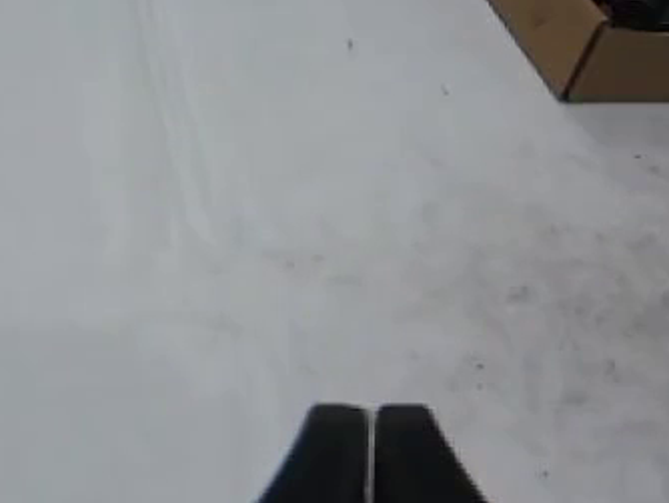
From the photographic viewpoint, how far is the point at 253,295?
0.30 m

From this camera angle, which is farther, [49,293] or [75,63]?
[75,63]

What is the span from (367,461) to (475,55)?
13.33 inches

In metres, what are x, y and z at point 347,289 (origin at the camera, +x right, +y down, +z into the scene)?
(0.004, 0.012, 0.305)

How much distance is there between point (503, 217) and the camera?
0.35 meters

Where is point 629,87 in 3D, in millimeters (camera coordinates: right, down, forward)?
(123, -68, 407)

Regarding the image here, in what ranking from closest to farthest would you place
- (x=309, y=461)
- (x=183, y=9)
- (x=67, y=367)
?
(x=309, y=461) → (x=67, y=367) → (x=183, y=9)

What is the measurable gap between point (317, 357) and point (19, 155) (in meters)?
0.12

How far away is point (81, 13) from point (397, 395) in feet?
0.66

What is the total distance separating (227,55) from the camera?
15.04 inches

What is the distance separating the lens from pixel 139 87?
0.36 metres

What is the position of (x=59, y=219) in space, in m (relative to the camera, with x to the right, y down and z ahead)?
(-0.084, -0.010, 0.304)

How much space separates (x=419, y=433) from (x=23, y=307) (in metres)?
0.20

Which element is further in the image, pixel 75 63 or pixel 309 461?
pixel 75 63

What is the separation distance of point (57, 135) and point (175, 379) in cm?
10.5

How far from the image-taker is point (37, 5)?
0.38 m

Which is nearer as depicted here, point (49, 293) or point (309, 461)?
point (309, 461)

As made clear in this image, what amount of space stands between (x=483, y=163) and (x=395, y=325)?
95 millimetres

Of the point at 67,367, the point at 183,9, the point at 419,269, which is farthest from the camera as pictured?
the point at 183,9

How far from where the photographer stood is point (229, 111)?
0.36m

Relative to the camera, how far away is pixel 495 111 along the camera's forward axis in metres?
0.39

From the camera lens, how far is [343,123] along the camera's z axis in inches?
14.42

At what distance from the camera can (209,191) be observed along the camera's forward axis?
12.83 inches
